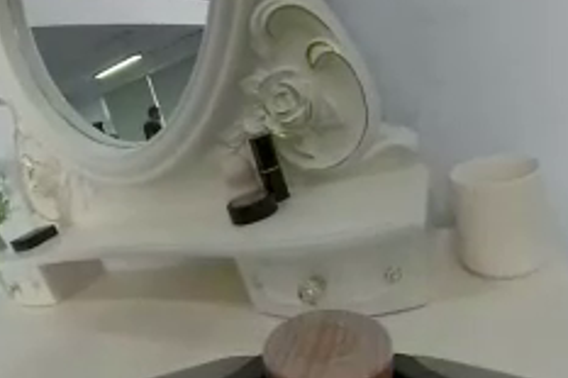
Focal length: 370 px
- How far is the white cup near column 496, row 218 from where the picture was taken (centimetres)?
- The white cup near column 496, row 218 sits about 29.8 centimetres away.
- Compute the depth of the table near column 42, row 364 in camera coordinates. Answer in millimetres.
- About 339 millimetres.
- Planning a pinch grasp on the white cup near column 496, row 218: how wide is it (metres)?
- It's about 0.080 metres across.
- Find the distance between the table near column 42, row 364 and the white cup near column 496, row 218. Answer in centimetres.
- It comes to 52.1 centimetres.
